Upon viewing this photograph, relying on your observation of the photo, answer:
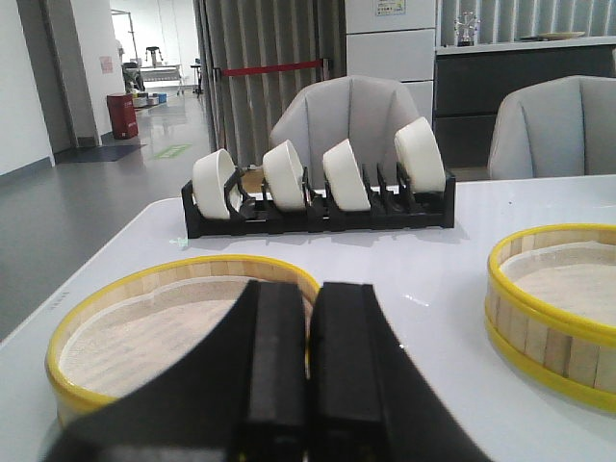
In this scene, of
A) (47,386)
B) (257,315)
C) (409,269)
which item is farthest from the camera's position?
(409,269)

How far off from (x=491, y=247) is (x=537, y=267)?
13.2 cm

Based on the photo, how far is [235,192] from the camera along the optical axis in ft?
2.563

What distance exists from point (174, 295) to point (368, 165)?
3.623 feet

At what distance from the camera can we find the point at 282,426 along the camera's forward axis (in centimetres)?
7.1

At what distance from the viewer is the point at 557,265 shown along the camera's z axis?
1.650 feet

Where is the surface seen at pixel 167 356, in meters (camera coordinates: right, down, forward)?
(-0.121, 0.127, 0.409)

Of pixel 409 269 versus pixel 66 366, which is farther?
pixel 409 269

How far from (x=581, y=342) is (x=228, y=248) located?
0.462 m

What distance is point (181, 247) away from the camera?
69.3cm

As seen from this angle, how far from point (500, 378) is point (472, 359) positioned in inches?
1.16

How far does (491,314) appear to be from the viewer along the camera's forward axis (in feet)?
1.426

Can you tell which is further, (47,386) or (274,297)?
(47,386)

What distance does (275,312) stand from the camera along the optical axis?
10.0 centimetres

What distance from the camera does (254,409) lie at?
2.87 inches

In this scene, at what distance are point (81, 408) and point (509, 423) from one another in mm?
298

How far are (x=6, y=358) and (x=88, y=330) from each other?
111mm

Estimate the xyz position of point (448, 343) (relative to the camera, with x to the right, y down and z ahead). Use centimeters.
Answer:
(12.9, 12.3, 43.8)

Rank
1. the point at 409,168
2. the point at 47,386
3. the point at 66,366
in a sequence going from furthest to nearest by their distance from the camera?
the point at 409,168 > the point at 47,386 > the point at 66,366

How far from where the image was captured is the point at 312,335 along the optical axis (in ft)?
0.336

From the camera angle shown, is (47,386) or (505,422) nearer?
(505,422)

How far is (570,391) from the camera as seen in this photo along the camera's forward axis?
360 mm

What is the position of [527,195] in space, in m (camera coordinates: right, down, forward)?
(0.380, -0.024, 0.824)
